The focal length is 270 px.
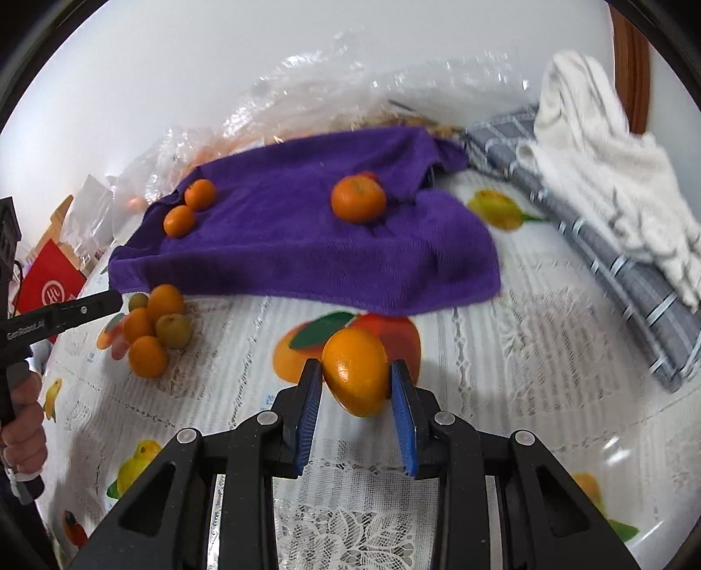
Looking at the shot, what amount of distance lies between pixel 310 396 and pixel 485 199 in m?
0.215

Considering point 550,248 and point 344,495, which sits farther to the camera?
point 550,248

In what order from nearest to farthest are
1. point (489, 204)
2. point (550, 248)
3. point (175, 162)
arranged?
1. point (550, 248)
2. point (489, 204)
3. point (175, 162)

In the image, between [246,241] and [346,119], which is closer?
[246,241]

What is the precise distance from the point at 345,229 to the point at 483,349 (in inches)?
4.97

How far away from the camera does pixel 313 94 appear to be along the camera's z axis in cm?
29.7

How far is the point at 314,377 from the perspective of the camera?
9.9 cm

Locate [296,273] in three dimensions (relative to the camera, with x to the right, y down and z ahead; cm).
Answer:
(-3.6, -1.6, 16.1)

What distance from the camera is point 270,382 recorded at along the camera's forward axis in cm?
14.1

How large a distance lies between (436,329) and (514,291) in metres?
0.058

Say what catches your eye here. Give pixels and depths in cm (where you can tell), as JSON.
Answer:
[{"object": "orange fruit", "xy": [356, 372], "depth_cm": 10.3}, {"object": "grey checked cloth", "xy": [639, 282]}, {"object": "printed tablecloth", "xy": [504, 395], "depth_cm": 11.3}]

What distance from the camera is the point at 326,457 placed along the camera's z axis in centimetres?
11.2

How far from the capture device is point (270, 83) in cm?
29.7

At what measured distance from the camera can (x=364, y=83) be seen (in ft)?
0.863

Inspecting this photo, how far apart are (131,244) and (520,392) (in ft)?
1.245

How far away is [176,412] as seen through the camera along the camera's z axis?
13.5cm

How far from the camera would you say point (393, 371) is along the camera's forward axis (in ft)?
0.359

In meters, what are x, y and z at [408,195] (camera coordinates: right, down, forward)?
(0.041, -0.080, 0.195)
